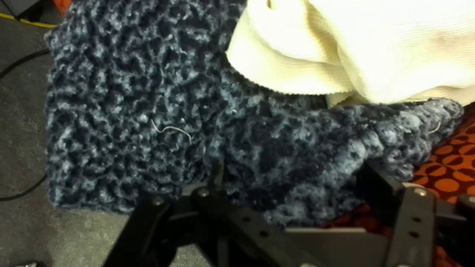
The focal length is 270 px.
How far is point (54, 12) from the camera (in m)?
0.720
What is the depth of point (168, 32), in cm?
17.3
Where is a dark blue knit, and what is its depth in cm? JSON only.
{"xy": [122, 111], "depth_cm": 18.4}
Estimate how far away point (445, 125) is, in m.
0.187
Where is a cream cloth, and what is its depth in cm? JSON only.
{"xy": [363, 48], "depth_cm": 14.5}
